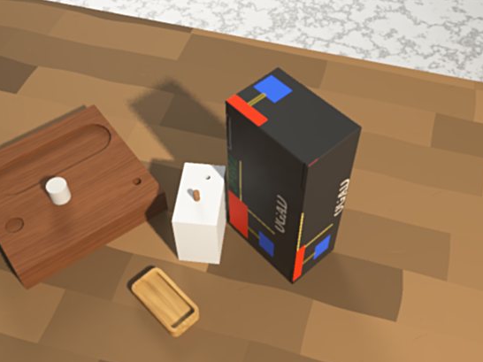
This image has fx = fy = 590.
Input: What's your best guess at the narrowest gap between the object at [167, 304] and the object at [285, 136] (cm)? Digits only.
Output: 8.8
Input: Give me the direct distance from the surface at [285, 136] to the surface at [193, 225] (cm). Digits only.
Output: 14.4
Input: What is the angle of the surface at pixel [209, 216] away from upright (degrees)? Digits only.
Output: 90
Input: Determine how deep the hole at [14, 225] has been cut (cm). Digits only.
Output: 0.3
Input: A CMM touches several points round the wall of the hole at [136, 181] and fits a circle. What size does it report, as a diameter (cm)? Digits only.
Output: 0.9
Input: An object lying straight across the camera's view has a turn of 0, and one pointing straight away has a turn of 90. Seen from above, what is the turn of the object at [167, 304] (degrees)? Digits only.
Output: 46
